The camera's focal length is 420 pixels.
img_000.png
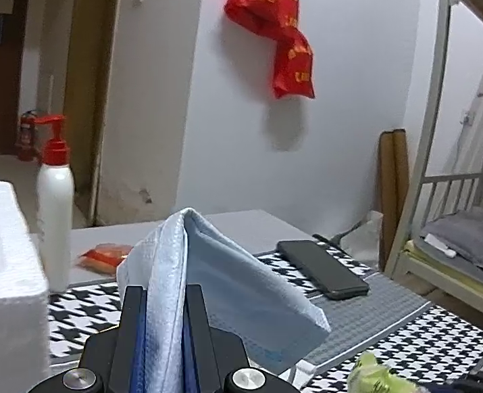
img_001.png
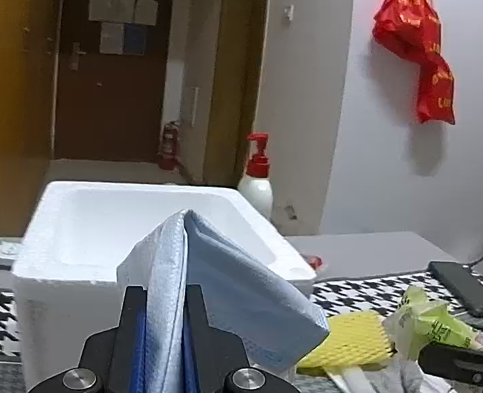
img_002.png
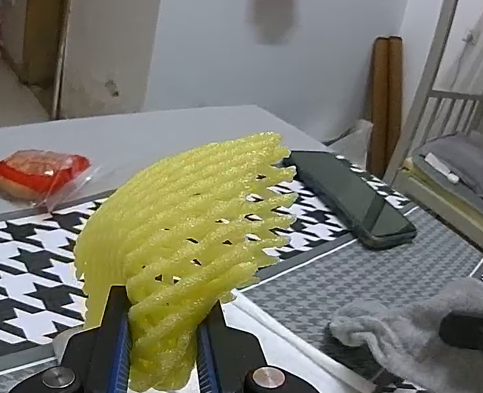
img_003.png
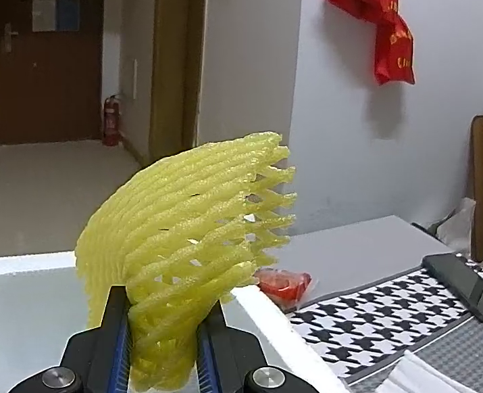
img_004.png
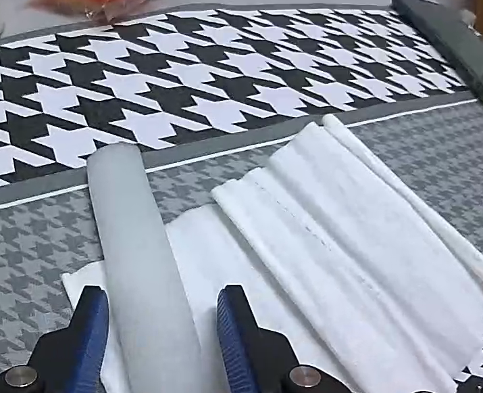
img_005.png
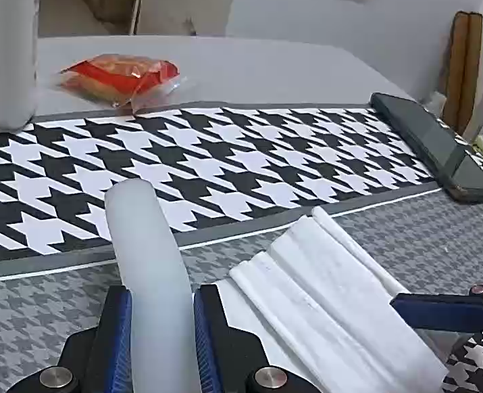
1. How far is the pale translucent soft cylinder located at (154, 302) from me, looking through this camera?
around 0.12 m
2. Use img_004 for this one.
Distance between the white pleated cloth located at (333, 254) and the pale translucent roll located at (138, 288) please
around 0.07 m
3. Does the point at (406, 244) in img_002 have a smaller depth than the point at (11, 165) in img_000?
yes
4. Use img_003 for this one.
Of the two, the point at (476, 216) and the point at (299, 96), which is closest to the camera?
the point at (299, 96)
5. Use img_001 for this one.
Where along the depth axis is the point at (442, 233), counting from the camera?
around 1.99 m
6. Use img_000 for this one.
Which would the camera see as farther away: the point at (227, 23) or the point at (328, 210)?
the point at (328, 210)
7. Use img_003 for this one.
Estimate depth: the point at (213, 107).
around 2.05 m
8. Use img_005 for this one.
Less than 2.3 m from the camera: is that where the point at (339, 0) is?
yes
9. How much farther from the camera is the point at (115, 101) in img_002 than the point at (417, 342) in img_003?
1.08 m
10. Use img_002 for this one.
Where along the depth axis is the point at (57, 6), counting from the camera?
around 2.28 m
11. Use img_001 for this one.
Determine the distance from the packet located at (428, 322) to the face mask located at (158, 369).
around 0.17 m
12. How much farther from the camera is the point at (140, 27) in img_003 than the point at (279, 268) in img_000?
2.33 m
